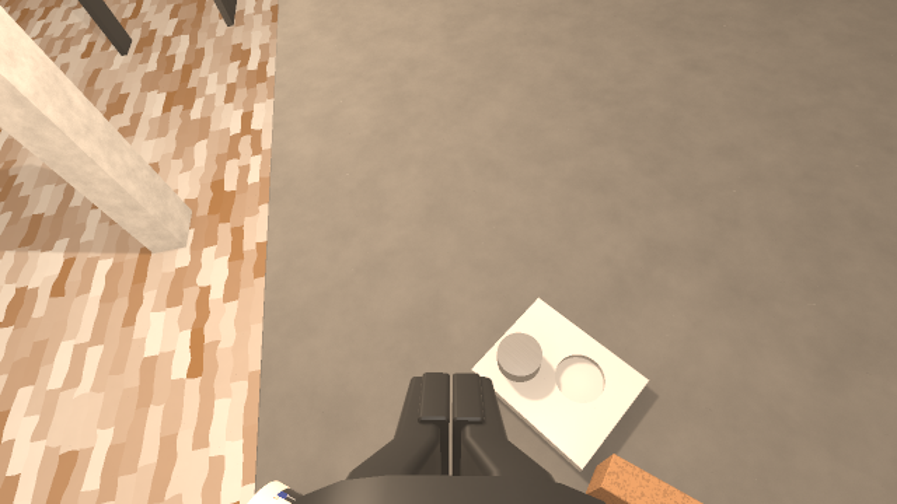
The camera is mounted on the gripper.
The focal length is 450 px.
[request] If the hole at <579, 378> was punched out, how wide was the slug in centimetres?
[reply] 5
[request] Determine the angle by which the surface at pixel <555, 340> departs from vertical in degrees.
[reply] 90
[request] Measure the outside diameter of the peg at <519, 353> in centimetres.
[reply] 5
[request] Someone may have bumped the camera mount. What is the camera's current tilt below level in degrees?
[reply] 57
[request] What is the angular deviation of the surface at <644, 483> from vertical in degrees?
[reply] 90
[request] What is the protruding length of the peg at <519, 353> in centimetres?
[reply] 2
